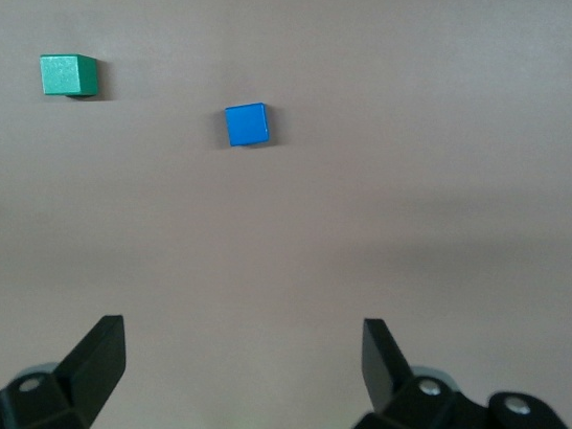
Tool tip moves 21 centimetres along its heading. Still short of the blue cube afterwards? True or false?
True.
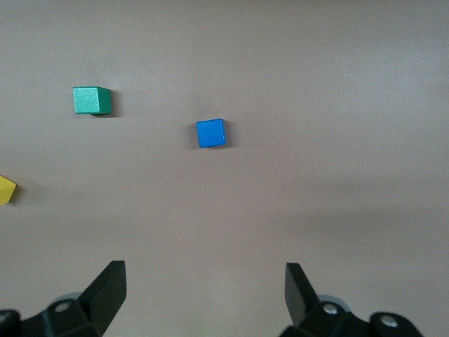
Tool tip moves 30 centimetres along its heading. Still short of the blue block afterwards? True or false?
True.
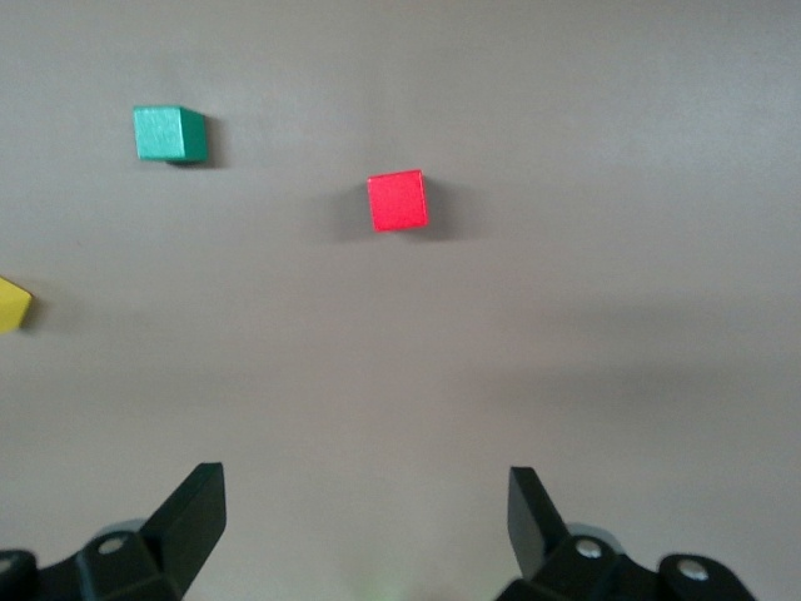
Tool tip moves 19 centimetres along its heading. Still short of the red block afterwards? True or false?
True.
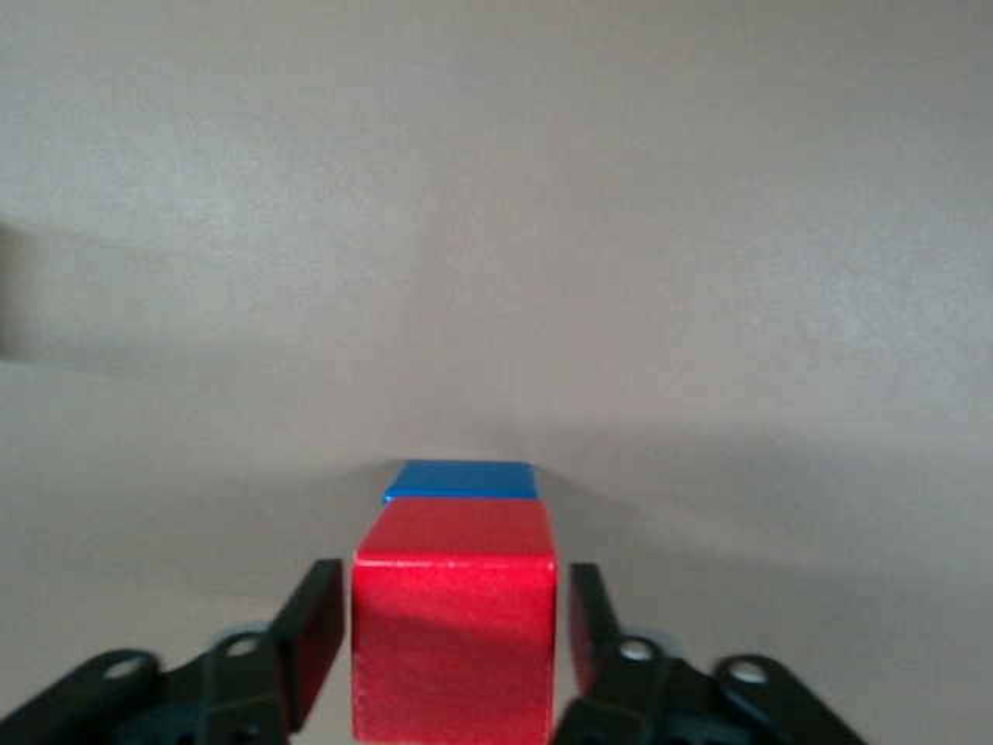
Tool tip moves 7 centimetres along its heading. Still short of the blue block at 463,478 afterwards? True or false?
False.
